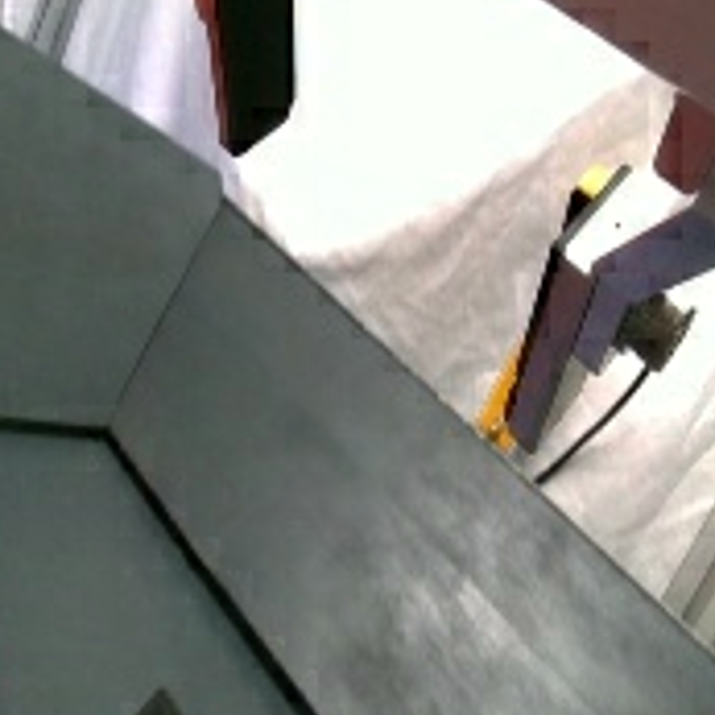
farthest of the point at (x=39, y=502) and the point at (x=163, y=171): point at (x=163, y=171)
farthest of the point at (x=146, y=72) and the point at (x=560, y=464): point at (x=146, y=72)
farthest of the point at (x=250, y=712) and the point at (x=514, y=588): point at (x=514, y=588)
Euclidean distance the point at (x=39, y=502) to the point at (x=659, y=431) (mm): 457
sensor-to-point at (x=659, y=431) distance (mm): 524
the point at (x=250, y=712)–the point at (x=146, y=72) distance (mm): 639
